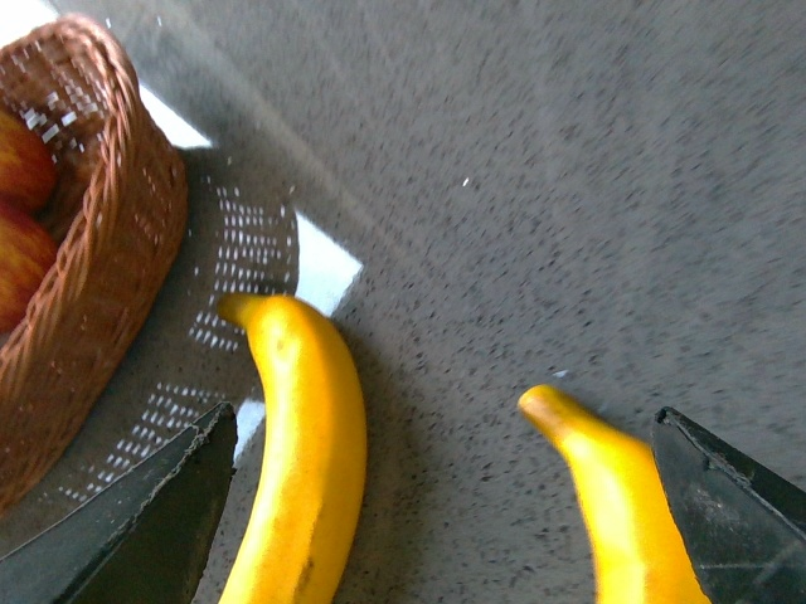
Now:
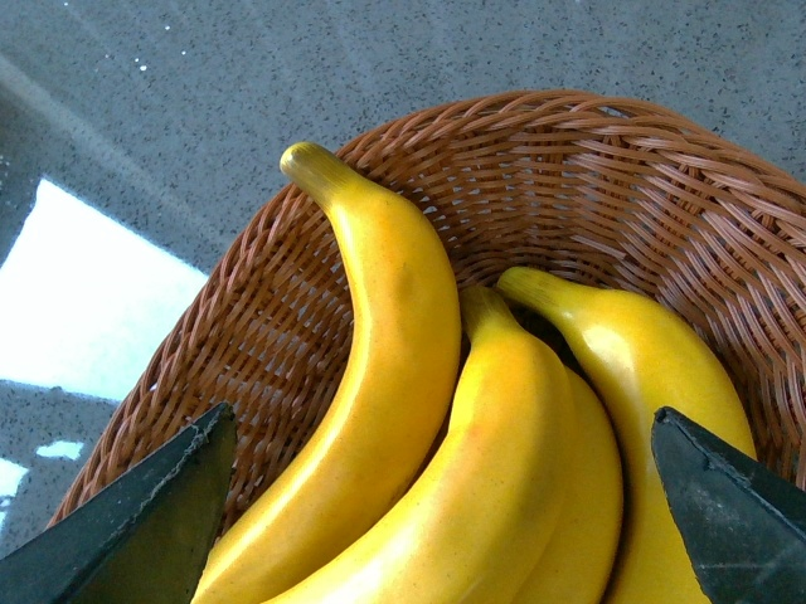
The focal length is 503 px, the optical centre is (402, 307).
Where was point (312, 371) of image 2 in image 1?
out of view
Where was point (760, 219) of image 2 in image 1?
out of view
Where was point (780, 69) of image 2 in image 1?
out of view
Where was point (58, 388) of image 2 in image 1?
out of view
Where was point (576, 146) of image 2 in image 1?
out of view
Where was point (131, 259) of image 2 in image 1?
out of view
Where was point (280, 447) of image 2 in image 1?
out of view
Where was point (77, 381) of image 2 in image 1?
out of view
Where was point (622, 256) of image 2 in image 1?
out of view
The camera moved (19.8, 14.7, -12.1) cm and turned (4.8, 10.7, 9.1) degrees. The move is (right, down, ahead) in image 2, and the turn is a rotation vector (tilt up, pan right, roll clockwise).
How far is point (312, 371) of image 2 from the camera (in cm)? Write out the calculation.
Same point in image 1: out of view, so can't triangulate
Depth by eye ≈ 22.8 cm
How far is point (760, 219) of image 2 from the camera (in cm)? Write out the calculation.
Same point in image 1: out of view, so can't triangulate
Depth by eye ≈ 15.7 cm
